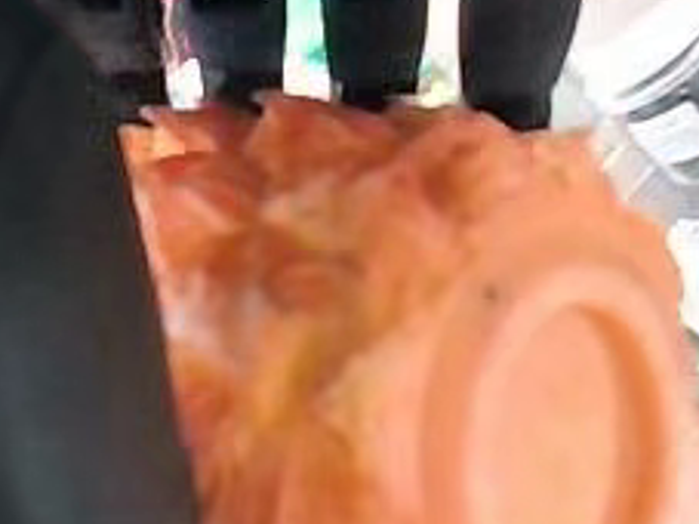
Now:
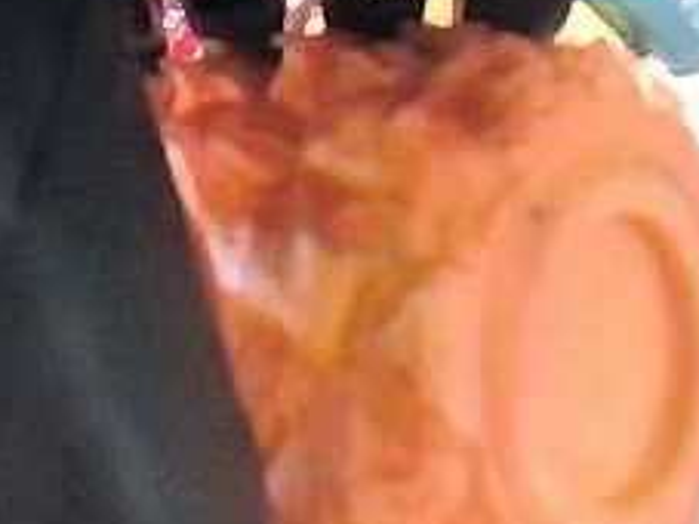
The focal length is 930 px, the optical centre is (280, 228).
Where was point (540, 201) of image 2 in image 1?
moved
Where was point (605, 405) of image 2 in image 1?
moved
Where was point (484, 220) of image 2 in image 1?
moved
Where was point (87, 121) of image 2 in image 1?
on the gripper
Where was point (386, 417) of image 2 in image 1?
moved
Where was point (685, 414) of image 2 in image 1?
moved
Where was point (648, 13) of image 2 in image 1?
hidden
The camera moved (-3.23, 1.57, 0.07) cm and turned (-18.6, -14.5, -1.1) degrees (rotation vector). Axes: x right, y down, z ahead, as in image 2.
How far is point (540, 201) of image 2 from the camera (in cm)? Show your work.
In image 1: it moved, so can't triangulate
Depth: about 8.9 cm
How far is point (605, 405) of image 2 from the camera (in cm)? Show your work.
In image 1: it moved, so can't triangulate
Depth: about 8.9 cm
